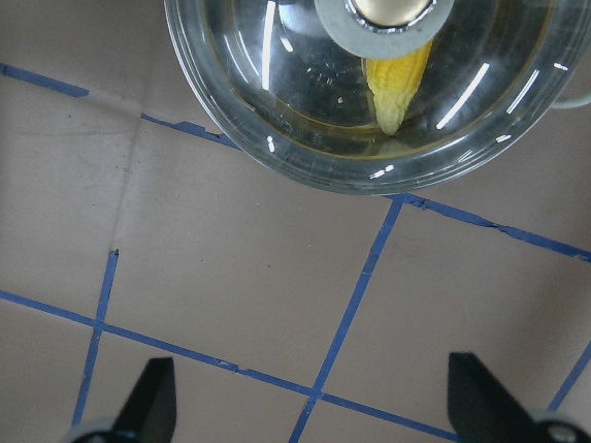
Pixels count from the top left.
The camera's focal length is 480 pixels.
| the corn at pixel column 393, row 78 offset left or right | Right 6.6 cm |
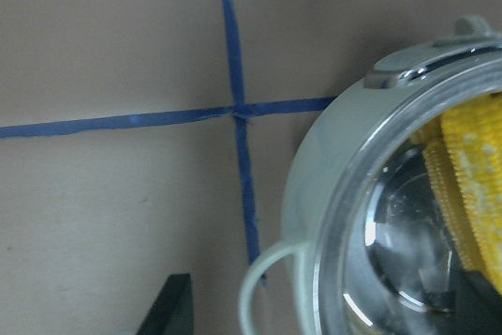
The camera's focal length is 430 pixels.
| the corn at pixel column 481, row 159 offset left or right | Right 10.3 cm |
